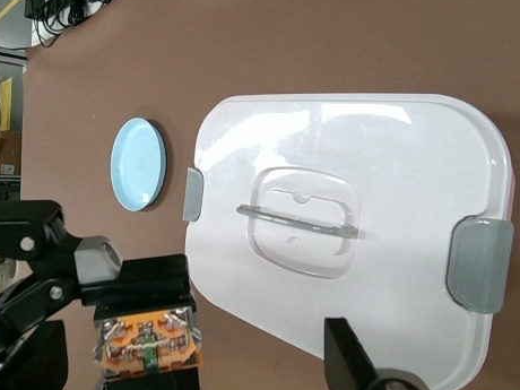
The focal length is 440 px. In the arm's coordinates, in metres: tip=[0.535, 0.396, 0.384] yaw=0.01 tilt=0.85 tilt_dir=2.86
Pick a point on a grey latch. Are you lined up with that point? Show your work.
Grey latch: at (482, 245)
Spot straight below the gripper: (438, 266)
Offset right in the picture ≈ 0.031 m
Offset up in the picture ≈ 0.016 m
Picture right, in the arm's axes = (cos(yaw), sin(yaw)) = (cos(0.01), sin(0.01)) = (1.000, 0.010)
Picture up, in the arm's axes = (-sin(yaw), cos(yaw)) = (-0.010, 1.000)
Move = offset right × picture right + offset up × picture up = 0.031 × (1.000, 0.010) + 0.016 × (-0.010, 1.000) = (0.031, 0.016) m
Target = tip + move = (0.535, 0.396) + (0.031, 0.016) = (0.566, 0.412) m
Length of the move = √(0.031² + 0.016²) = 0.035 m
Lined up (within 0.02 m)? 0.035 ≥ 0.02, so no
